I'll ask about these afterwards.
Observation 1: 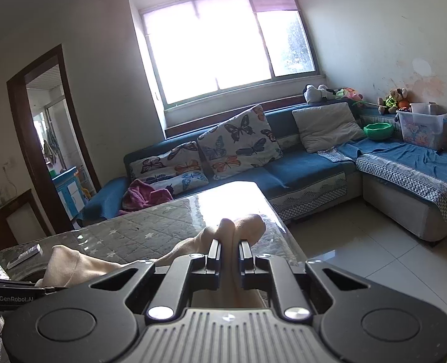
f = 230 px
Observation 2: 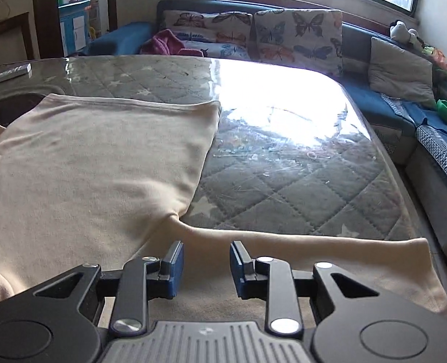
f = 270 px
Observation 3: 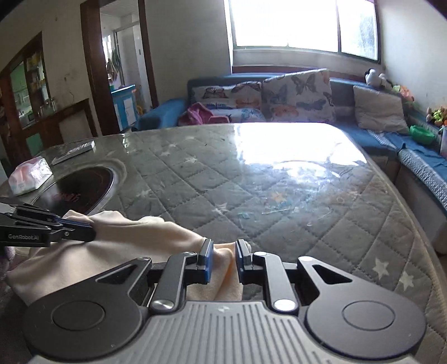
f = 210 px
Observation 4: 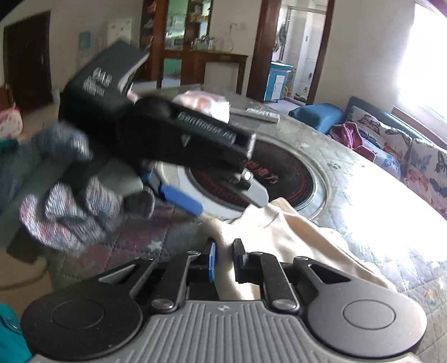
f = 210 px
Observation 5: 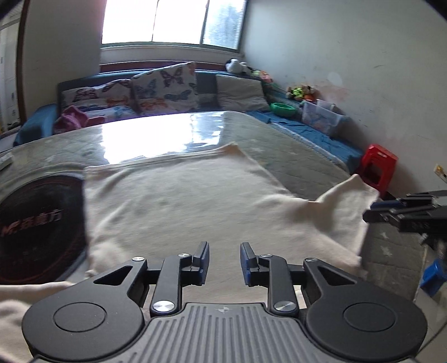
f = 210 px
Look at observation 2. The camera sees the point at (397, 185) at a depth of 0.27m.
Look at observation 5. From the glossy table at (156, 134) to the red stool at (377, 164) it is 1.68m.
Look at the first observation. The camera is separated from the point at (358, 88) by 2.04m.
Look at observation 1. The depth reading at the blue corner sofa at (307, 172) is 1.42m.
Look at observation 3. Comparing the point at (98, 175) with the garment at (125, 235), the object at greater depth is the point at (98, 175).
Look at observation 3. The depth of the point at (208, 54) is 1.62m.
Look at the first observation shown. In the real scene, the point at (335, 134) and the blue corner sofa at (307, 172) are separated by 0.64m, point to point.
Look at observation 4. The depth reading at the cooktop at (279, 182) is 0.34m.
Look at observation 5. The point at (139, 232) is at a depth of 0.21m.
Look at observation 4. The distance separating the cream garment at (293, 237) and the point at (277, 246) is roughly 0.02m.
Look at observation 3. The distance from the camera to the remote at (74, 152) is 0.50m.
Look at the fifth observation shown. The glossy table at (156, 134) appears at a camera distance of 0.43m.
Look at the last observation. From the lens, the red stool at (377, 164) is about 1.35m away.
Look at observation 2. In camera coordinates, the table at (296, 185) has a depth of 0.25m.
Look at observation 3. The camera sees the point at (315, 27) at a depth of 1.76m.
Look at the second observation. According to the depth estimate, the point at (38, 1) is 1.53m from the camera.
